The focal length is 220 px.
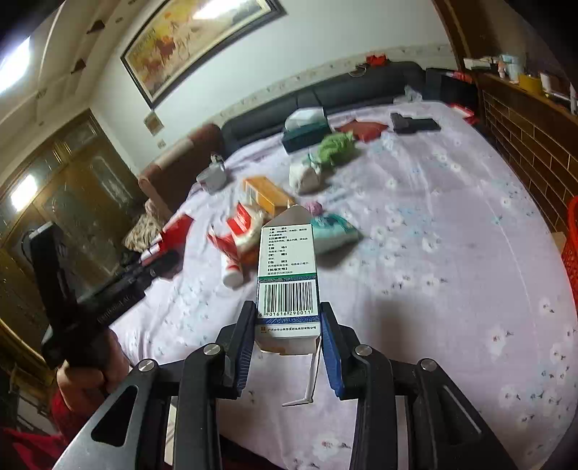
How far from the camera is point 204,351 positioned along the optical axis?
75 millimetres

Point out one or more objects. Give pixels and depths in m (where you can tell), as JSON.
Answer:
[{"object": "barcoded medicine box", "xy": [287, 274], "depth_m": 0.125}, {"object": "painting", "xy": [202, 46]}]

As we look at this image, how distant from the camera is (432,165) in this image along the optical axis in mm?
303

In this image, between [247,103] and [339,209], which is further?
[247,103]

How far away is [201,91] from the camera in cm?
171.8

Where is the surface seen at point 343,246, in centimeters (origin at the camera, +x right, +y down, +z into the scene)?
(7.4, -0.4, 27.7)

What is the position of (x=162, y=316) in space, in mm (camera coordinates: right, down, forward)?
(-216, 118, 335)

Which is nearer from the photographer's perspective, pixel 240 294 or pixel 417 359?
pixel 417 359

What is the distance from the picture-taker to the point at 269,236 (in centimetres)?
14.3

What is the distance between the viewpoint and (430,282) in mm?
188

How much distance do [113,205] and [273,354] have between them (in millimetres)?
3678

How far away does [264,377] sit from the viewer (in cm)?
19.6

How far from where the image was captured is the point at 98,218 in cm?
242.3

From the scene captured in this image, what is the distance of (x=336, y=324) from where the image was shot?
0.095 meters

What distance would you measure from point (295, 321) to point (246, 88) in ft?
7.105

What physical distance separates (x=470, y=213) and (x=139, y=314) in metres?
0.590

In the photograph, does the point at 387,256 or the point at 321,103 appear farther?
the point at 321,103

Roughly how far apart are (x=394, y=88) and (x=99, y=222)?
382.7 centimetres
